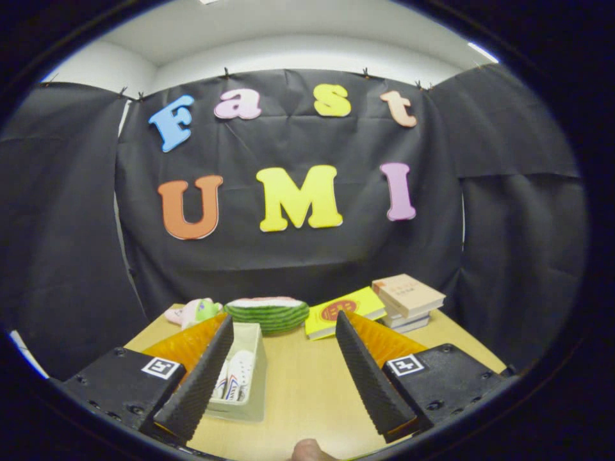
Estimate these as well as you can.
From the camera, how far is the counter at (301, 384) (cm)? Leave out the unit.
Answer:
27.1
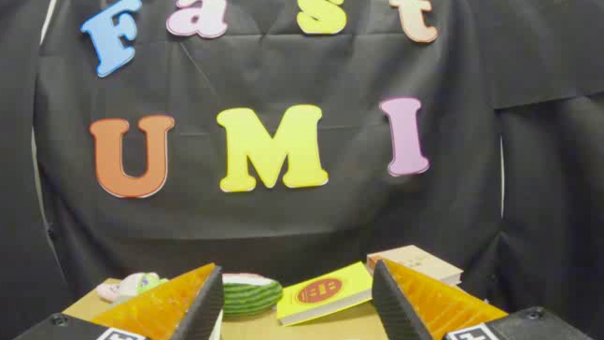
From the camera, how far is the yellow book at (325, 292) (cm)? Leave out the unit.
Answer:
73.3
